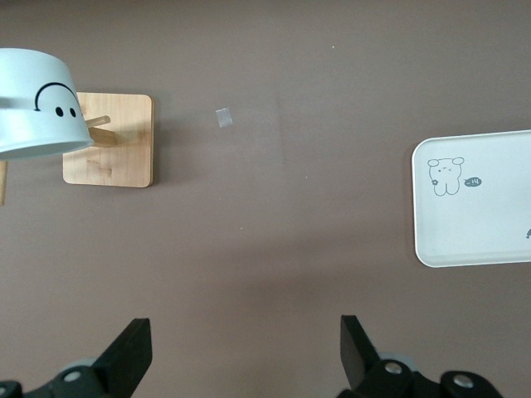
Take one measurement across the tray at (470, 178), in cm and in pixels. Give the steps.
Real size ≈ 22.0 cm
Edges: (471, 135), (475, 265)
Size in the image = √((475 − 471)² + (265 − 135)²) = 130 px
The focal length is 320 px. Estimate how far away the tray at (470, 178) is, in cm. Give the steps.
Depth = focal length × real size / size in the image = 320 × 22.0 / 130 = 54.2 cm
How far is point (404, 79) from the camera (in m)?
0.530
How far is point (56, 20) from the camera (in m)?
0.557
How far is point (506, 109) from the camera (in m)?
0.524
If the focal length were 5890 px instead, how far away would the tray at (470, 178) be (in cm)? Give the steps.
Depth = focal length × real size / size in the image = 5890 × 22.0 / 130 = 996.8 cm
